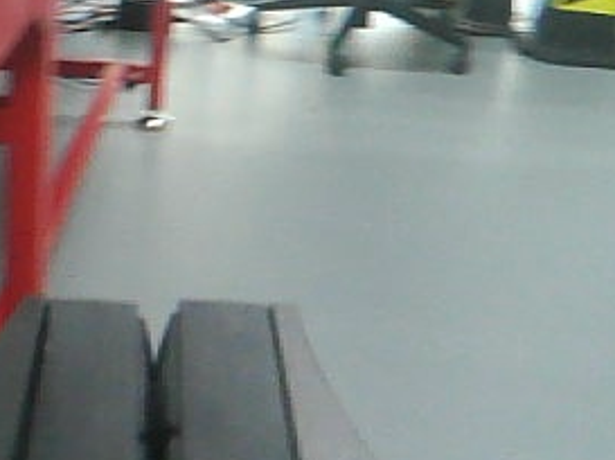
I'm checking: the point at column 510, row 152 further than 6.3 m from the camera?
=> no
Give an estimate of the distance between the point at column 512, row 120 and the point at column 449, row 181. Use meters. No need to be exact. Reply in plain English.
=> Straight-line distance, the point at column 512, row 120 to the point at column 449, row 181: 0.4 m.
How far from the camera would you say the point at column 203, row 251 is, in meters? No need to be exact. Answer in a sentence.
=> The point at column 203, row 251 sits 2.1 m from the camera.
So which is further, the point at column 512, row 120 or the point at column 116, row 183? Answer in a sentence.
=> Of the point at column 512, row 120 and the point at column 116, row 183, the more remote from the camera is the point at column 512, row 120.
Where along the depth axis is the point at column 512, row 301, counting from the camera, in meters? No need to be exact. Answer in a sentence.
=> The distance between the camera and the point at column 512, row 301 comes out to 2.0 m.
